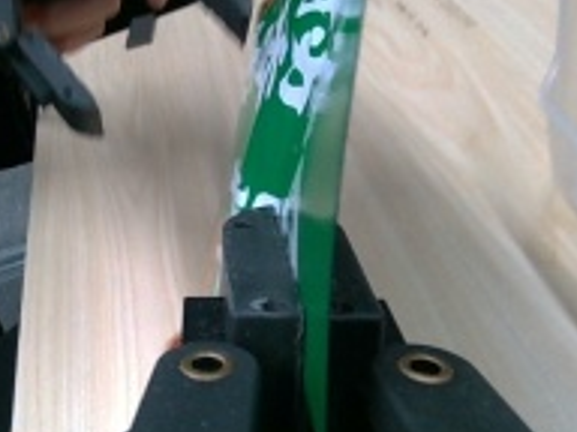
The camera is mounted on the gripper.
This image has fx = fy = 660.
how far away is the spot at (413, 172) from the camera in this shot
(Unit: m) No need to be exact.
about 0.33 m

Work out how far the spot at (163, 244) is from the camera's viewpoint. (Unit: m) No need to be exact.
about 0.33 m

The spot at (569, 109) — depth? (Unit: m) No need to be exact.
about 0.28 m

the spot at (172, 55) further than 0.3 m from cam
yes

